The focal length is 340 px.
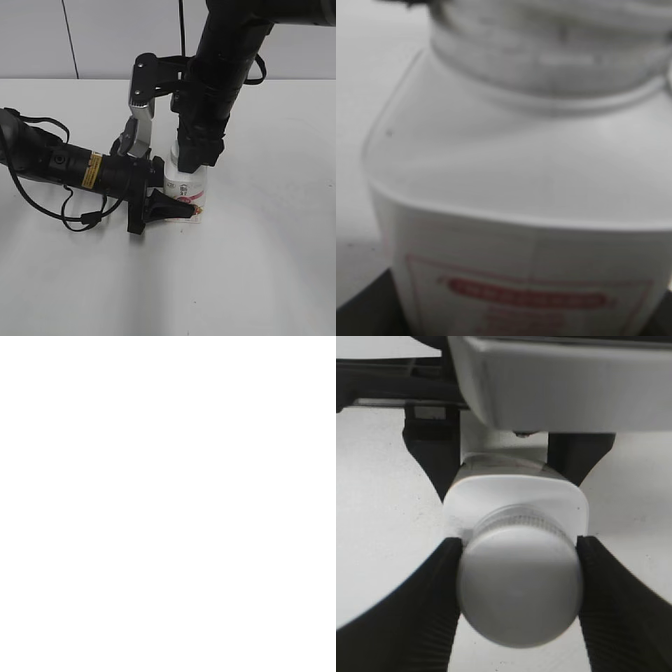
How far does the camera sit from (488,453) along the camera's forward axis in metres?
0.209

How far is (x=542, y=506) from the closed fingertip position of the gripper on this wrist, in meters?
0.022

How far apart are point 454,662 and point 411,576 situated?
0.606ft

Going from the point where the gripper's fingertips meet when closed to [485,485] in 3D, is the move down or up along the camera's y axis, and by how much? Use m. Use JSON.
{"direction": "up", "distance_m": 0.028}

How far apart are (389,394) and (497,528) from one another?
86 millimetres

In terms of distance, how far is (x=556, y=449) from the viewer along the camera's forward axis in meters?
0.172

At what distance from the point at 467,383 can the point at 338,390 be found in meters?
0.095

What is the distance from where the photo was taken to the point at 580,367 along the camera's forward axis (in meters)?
0.064

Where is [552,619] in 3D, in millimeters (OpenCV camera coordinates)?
(14, 33, 99)

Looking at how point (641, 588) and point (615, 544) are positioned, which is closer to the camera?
point (641, 588)

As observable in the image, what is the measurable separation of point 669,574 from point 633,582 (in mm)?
171

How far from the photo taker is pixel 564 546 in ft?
0.316

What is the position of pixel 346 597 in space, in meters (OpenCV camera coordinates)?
(-0.106, 0.063, 0.243)

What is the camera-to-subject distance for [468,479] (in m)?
0.122

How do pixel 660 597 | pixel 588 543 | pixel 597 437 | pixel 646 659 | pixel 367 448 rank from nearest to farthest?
pixel 646 659 < pixel 660 597 < pixel 588 543 < pixel 597 437 < pixel 367 448

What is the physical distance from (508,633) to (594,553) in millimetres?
34

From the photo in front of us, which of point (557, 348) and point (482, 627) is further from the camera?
point (482, 627)

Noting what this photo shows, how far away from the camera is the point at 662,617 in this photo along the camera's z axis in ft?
0.236

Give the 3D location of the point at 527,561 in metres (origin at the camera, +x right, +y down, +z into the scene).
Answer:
(0.007, 0.016, 0.096)

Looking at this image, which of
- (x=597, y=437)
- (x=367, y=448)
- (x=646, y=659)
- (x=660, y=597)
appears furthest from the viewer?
(x=367, y=448)

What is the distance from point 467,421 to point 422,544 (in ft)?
0.283

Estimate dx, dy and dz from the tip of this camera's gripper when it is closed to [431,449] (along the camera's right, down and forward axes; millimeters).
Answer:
(-36, -44, 23)

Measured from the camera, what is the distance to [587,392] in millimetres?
68

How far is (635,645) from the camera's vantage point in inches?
2.58

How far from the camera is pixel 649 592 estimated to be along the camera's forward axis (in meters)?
0.083

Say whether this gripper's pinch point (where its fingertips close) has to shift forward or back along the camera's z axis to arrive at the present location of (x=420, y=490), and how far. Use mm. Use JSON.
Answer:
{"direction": "forward", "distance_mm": 102}
